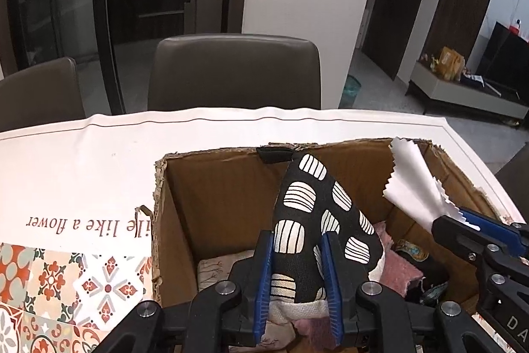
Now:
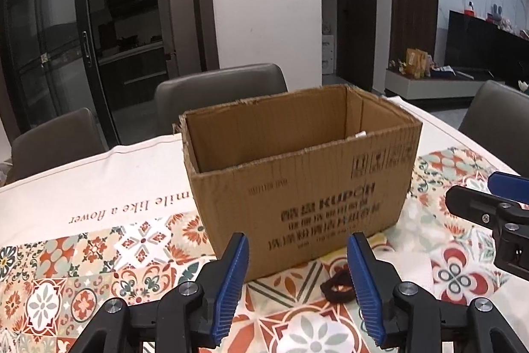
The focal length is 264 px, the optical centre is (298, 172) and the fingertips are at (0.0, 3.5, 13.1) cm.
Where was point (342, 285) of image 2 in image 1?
out of view
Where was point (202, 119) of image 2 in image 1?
[194, 168]
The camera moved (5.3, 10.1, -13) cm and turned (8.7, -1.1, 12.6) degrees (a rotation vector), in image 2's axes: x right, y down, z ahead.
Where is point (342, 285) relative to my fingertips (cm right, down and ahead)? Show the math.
In image 1: out of view, so can't triangulate
Estimated depth ≈ 26.8 cm
Right of the camera ≈ 4.9 cm
Down from the camera ≈ 12.4 cm
From the fingertips = (right, down, depth) - fingertips = (4.9, 12.4, 26.8) - (0.0, 3.5, 13.1) = (4.9, 8.9, 13.7) cm
Would closing now pinch that exact spot? no
